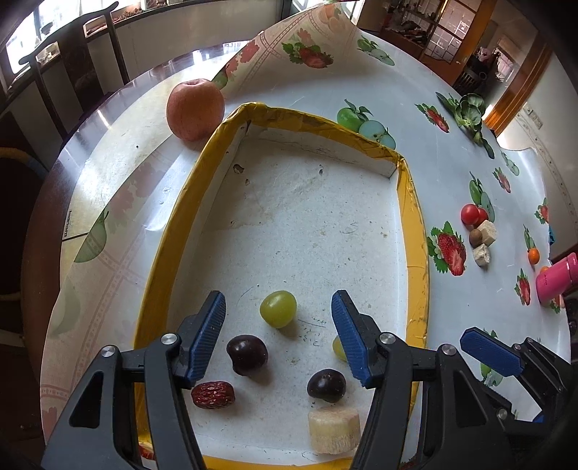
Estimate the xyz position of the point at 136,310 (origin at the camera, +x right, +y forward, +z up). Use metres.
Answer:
(-0.115, 0.148, -0.059)

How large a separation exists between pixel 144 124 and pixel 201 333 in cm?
34.5

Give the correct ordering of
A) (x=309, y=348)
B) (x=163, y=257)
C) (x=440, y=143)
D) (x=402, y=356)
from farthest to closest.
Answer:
(x=440, y=143)
(x=309, y=348)
(x=163, y=257)
(x=402, y=356)

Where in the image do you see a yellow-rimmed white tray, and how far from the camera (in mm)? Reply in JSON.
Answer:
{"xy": [170, 231], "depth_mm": 128}

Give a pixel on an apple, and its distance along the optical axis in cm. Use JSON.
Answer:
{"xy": [195, 109], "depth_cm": 19.0}

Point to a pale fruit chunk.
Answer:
[334, 428]

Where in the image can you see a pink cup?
(556, 280)

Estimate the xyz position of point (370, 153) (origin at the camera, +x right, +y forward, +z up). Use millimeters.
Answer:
(102, 218, 93)

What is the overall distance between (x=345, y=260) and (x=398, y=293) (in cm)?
6.1

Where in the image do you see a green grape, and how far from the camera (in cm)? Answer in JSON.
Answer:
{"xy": [278, 309], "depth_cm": 14.3}

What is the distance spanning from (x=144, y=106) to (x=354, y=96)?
1.179 feet

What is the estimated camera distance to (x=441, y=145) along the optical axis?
276mm

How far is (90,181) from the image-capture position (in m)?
0.222

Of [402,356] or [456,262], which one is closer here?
[402,356]

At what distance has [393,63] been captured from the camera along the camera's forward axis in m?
0.318

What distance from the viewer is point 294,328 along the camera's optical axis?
0.512 ft

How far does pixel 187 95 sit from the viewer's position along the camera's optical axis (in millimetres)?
180

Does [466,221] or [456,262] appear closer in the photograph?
[456,262]

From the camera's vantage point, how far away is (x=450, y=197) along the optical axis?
0.250 m

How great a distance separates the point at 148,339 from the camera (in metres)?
0.108

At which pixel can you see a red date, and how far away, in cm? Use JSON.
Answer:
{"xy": [213, 395], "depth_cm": 11.2}

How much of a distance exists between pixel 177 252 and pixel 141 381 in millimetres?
94

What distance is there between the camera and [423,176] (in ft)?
0.830
